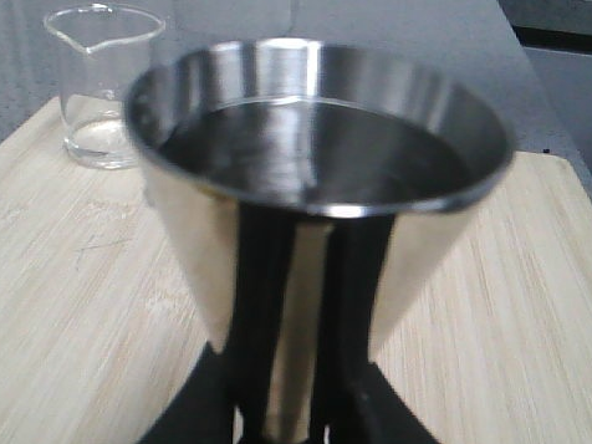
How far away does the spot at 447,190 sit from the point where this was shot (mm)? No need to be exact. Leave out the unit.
94
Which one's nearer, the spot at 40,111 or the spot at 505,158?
spot at 505,158
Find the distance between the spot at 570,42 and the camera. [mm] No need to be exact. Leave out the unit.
730
